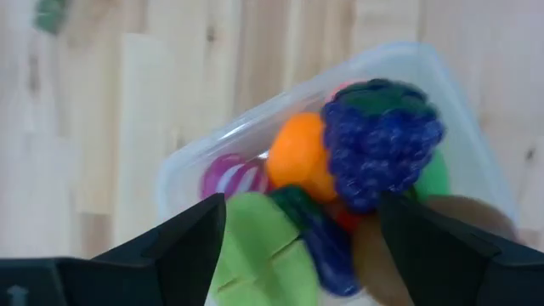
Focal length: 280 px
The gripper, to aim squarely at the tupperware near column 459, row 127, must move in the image up.
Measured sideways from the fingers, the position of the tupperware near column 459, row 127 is 11.3 centimetres to the right.
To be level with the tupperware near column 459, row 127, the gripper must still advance 8.2 centimetres.
